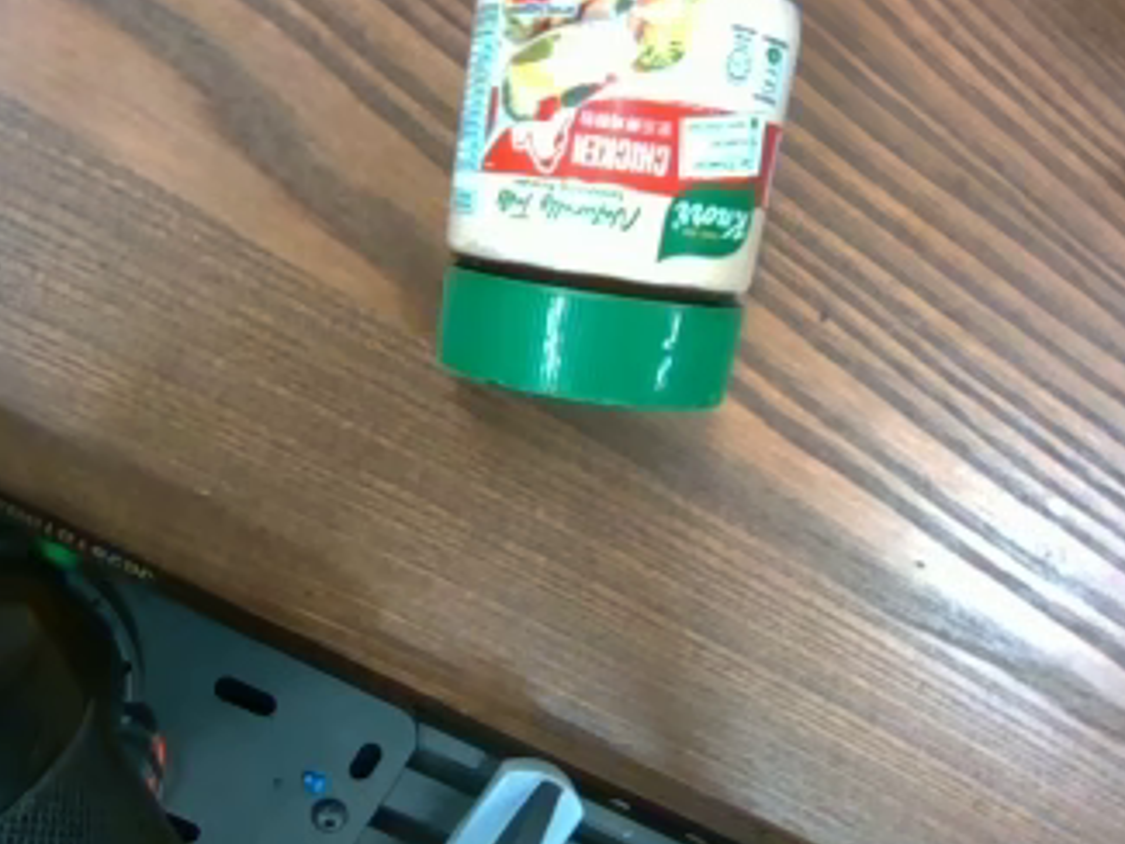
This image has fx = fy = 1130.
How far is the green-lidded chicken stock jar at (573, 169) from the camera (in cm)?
22.5
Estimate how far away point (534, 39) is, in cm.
21.2
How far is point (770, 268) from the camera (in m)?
0.29
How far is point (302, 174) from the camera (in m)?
0.27
